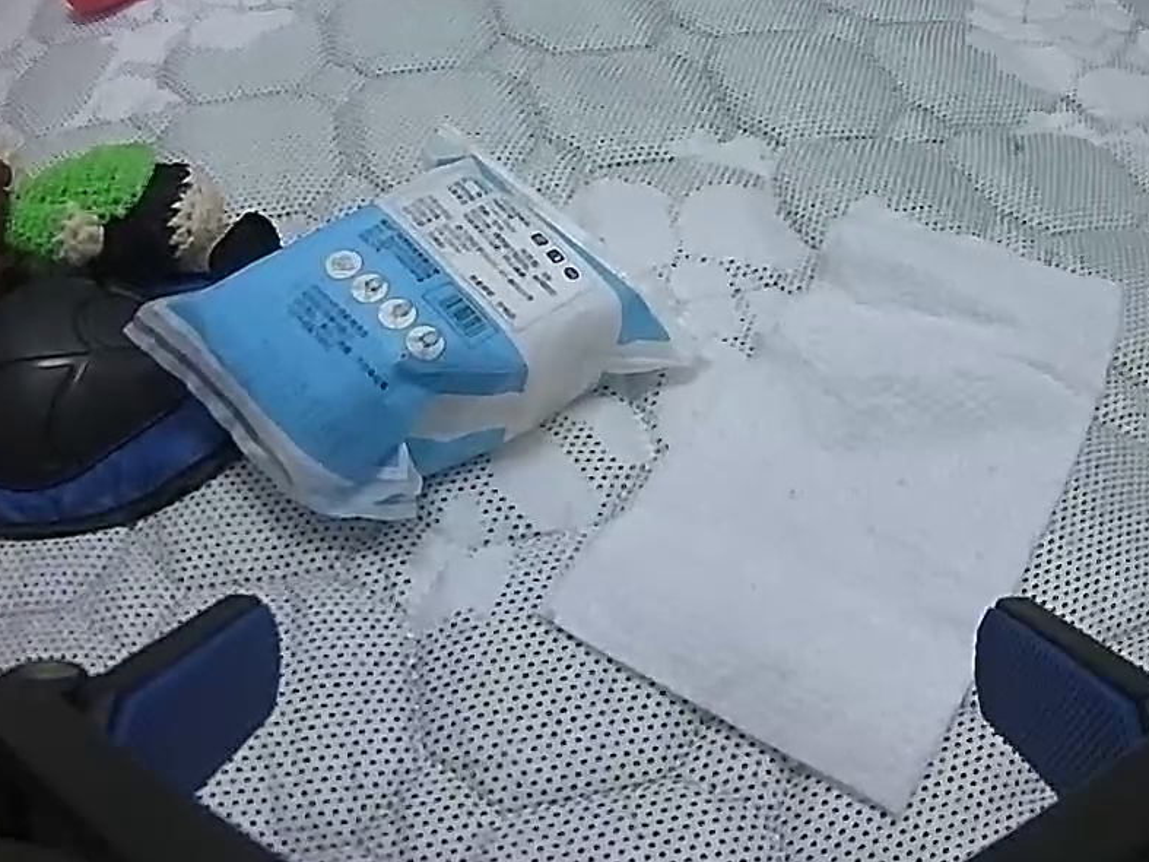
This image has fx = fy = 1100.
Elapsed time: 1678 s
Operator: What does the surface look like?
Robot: It is a pale grey and white perforated fabric with a rounded, cell-like pattern.
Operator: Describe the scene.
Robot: A blue and white plastic packet with printed text lies near a flat white sheet on a patterned mesh fabric. At the left are a black and blue item and something knitted with a bright green part. Two blue gripper pads show at the lower edges.
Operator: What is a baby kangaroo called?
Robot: A joey
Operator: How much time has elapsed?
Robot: 1678 s
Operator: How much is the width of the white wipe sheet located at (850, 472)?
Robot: A gripper closing on the white wipe sheet located at (850, 472) needs an opening of about 10.6 cm.
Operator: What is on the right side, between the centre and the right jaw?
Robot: It is a white, soft-looking sheet, like a wipe or tissue, lying flat.
